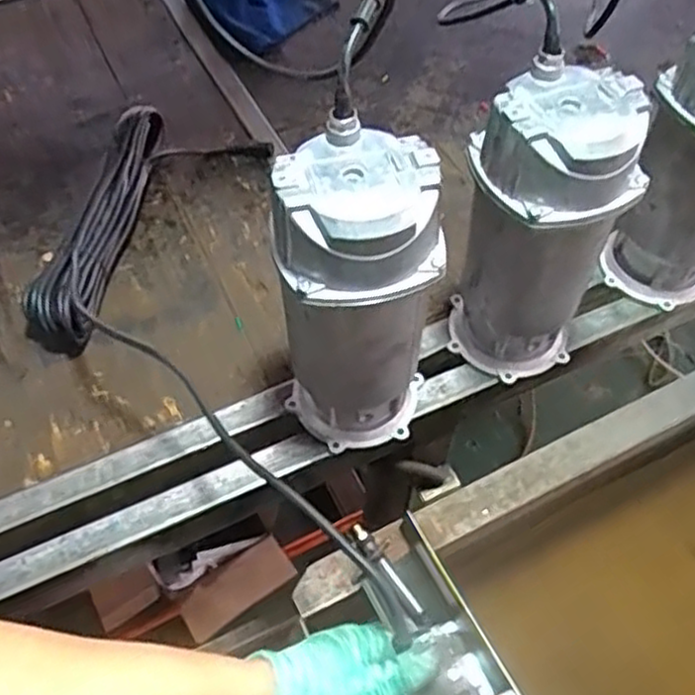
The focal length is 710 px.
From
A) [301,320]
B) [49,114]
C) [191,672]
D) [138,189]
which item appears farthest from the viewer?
[49,114]

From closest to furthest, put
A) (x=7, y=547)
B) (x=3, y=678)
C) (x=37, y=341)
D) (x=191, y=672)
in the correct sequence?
(x=3, y=678)
(x=191, y=672)
(x=7, y=547)
(x=37, y=341)

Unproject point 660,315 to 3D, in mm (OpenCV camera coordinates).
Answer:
(363, -37, 823)

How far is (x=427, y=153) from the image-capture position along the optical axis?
1.699 ft

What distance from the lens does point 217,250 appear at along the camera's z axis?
0.874m

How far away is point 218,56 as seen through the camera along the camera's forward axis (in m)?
1.140

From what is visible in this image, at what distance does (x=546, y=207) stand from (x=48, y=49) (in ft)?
3.127

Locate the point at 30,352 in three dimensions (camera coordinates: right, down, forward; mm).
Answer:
(-352, 6, 787)

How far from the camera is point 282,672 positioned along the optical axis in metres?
0.429

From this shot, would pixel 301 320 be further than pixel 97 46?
No

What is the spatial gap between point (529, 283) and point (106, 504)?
0.448 metres

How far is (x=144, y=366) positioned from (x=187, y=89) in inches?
20.75

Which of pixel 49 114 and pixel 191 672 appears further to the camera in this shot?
pixel 49 114

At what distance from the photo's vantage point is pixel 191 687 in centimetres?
39.9

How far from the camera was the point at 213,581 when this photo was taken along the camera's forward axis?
1263mm

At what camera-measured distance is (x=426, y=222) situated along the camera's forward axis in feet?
1.632

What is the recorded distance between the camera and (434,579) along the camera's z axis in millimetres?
598

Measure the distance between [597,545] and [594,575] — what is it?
0.035 meters

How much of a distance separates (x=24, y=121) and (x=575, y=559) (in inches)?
38.99

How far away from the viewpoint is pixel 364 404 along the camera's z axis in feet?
2.143

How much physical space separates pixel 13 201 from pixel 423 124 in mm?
582

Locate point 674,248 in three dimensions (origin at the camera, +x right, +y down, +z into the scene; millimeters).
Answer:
(346, -104, 750)
